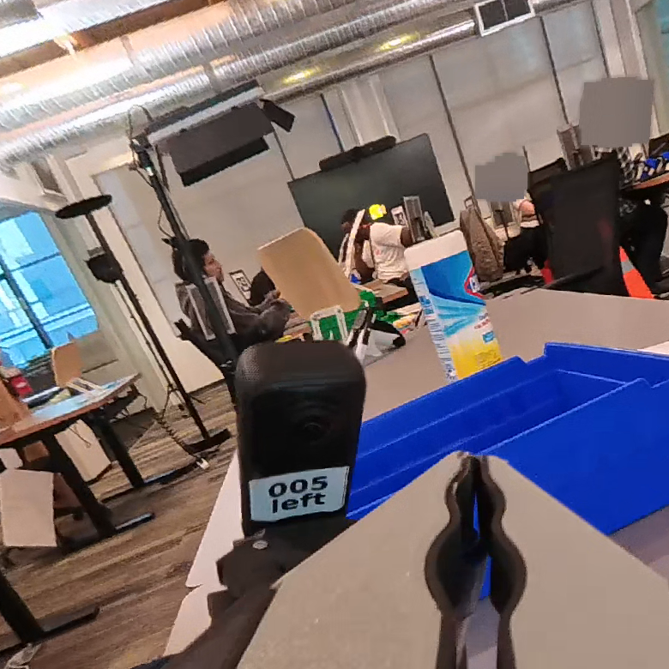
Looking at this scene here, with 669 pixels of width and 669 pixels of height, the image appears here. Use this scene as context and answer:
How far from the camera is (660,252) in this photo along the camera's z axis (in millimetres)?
4629

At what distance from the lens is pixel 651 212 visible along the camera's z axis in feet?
15.032

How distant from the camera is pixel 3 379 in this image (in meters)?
5.372

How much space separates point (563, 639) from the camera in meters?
0.076

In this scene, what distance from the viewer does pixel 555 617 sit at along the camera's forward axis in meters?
0.081

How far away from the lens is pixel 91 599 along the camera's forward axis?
3.320 m
